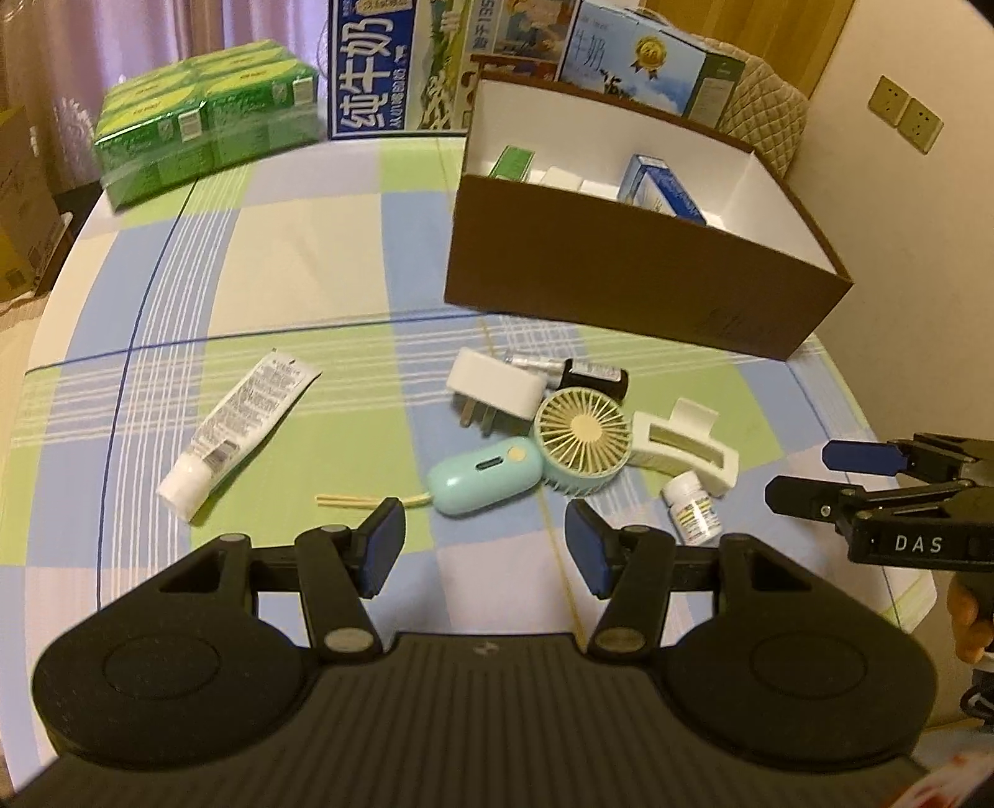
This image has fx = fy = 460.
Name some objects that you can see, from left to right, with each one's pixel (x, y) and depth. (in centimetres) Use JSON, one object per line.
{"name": "small green box", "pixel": [158, 144], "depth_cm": 34.0}
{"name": "green tissue pack", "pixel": [159, 130], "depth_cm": 33.0}
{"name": "white tube", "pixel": [239, 422], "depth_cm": 26.5}
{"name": "small green box", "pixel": [261, 110], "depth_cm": 39.1}
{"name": "blue milk carton box", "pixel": [394, 64], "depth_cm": 41.7}
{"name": "white power adapter", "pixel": [492, 382], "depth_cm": 27.3}
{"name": "small green box", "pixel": [514, 163], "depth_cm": 39.6}
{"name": "blue milk carton box", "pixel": [611, 50], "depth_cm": 47.0}
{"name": "small black bottle", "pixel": [612, 381], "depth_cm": 31.6}
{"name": "blue white small box", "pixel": [648, 182], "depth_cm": 42.1}
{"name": "small white bottle", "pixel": [692, 512], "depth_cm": 26.8}
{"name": "brown cardboard box", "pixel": [758, 280], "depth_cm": 31.3}

